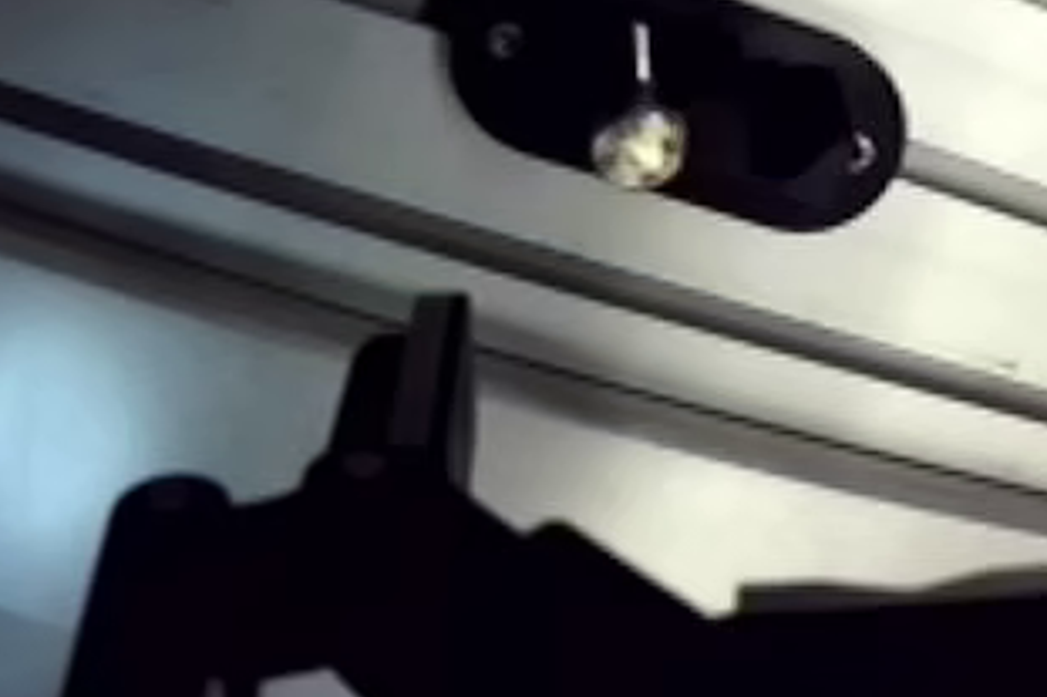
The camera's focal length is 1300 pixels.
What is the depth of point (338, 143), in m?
0.287
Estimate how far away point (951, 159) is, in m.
0.301
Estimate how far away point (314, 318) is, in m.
0.294
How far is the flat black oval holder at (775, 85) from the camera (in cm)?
29.2
